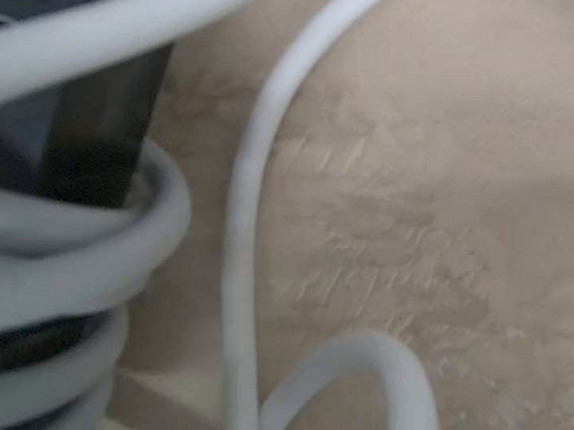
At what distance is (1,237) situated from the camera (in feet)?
0.275

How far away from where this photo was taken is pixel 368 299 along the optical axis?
0.134m

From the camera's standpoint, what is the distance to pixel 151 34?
0.082 meters

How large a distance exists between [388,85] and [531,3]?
0.047 metres

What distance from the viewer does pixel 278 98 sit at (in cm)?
14.0

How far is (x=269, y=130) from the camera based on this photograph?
139 mm

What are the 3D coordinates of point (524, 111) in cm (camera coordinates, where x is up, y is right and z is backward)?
(2.6, 6.5, -13.8)

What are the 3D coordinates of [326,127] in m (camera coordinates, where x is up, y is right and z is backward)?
(0.021, 0.011, -0.140)

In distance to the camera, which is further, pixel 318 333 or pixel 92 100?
pixel 318 333

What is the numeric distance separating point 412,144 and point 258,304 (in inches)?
2.13

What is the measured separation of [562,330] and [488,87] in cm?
6.3

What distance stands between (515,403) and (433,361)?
23mm

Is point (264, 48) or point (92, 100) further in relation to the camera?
point (264, 48)

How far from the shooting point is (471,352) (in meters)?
0.131

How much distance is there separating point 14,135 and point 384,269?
0.083 m

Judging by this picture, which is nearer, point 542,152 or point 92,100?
point 92,100

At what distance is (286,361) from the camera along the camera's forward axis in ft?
0.438

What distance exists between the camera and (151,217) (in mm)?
100

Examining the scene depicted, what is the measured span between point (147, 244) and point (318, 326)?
0.173 ft

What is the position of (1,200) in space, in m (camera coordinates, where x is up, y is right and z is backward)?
(0.002, -0.038, -0.084)

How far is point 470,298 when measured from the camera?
133mm
